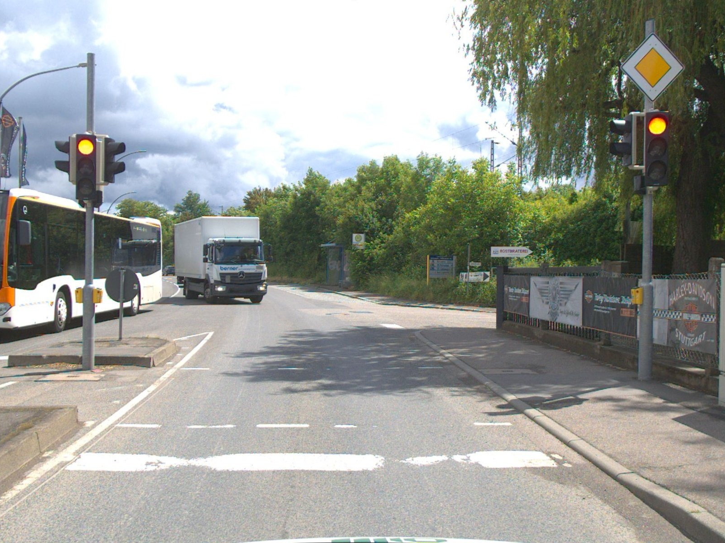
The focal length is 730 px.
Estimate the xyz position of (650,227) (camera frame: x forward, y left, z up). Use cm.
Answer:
(2170, -849, 124)

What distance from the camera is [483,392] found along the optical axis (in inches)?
350

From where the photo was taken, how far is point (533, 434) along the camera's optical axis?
6.67 m

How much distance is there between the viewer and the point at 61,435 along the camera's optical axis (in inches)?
246

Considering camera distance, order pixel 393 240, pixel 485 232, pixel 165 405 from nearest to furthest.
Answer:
pixel 165 405, pixel 485 232, pixel 393 240

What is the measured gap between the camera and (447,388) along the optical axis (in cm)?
908

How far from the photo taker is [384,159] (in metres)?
52.0

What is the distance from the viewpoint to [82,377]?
9.61 meters

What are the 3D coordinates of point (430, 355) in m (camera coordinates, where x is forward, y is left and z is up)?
(12.23, -1.14, -1.35)

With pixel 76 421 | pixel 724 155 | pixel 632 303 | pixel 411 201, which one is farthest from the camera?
pixel 411 201

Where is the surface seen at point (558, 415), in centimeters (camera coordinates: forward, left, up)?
(725, -193, -135)

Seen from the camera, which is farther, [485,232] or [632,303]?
[485,232]

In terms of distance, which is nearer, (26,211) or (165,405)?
(165,405)

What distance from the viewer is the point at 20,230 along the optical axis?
1427 centimetres

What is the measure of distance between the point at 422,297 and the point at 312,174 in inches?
1170

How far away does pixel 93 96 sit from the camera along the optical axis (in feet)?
33.3

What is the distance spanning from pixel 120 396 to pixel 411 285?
29086mm

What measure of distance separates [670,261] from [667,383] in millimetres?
14946

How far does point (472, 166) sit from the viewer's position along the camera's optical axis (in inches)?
1455

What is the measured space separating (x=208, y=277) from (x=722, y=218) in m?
19.0

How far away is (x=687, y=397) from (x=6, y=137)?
31.3 m

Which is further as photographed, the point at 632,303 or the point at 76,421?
the point at 632,303

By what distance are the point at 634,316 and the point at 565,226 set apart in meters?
28.0
